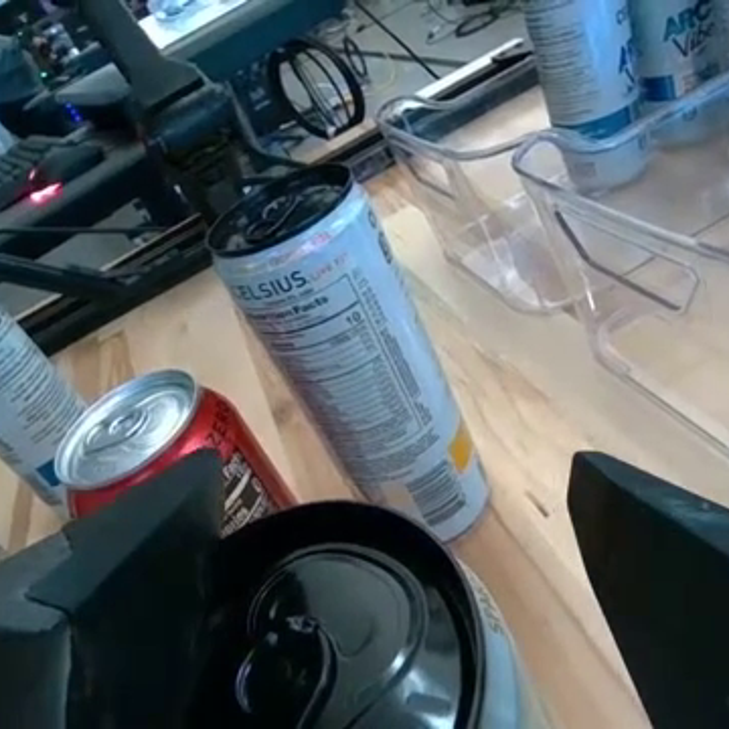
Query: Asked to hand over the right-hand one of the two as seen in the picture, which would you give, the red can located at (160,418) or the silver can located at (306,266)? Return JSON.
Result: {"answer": "the silver can"}
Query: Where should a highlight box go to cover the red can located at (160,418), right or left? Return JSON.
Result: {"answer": "left"}
